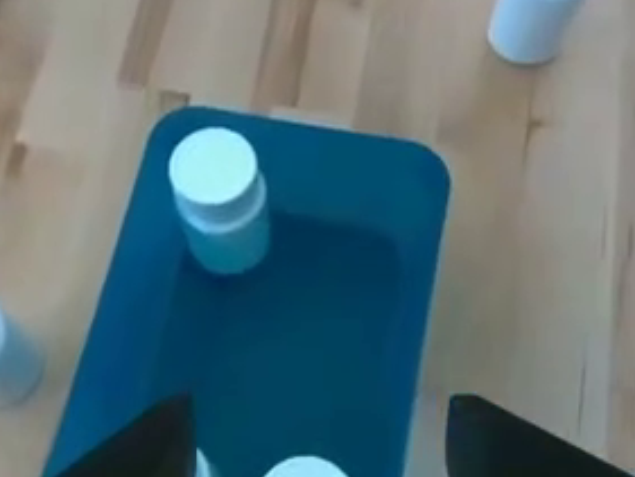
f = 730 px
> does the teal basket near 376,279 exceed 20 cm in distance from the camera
yes
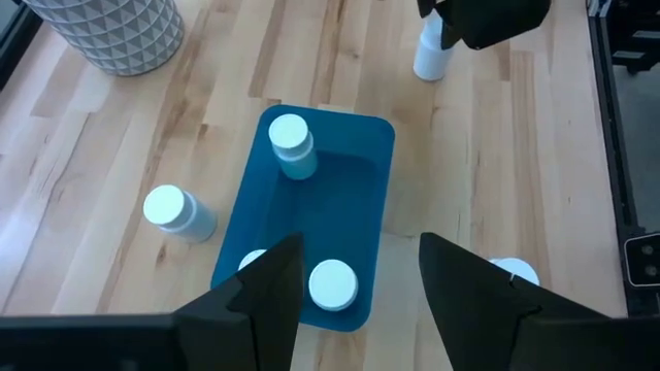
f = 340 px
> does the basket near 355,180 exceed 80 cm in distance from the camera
no
